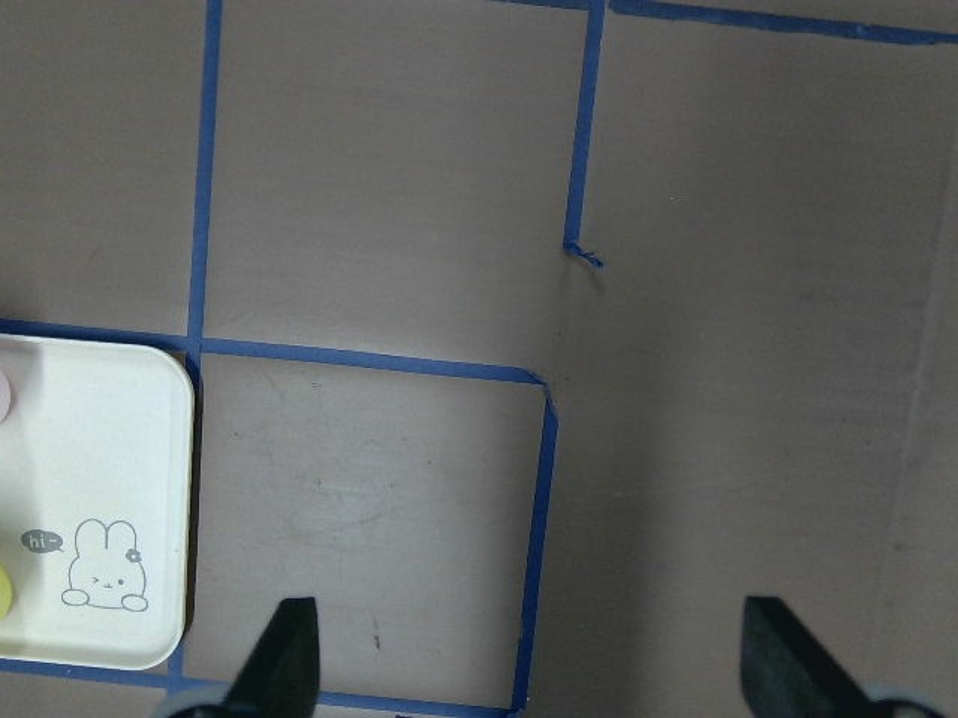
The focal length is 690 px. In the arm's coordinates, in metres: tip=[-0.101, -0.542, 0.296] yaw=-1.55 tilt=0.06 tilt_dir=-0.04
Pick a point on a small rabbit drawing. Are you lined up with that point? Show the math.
Small rabbit drawing: pixel (108, 576)
Where the gripper would land: (503, 423)
Error right in the picture ≈ -0.274 m
Error up in the picture ≈ -0.099 m
Picture right, in the arm's axes = (cos(yaw), sin(yaw)) = (cos(-1.55), sin(-1.55)) = (0.021, -1.000)
Picture up, in the arm's axes = (-sin(yaw), cos(yaw)) = (1.000, 0.021)
Move = error right · picture right + error up · picture up = -0.274 · (0.021, -1.000) + (-0.099) · (1.000, 0.021) = (-0.105, 0.272) m
New position = tip + move = (-0.101, -0.542) + (-0.105, 0.272) = (-0.206, -0.270) m
Length of the move = √((-0.105)² + 0.272²) = 0.292 m
Lined up (within 0.02 m)? 0.292 ≥ 0.02, so no
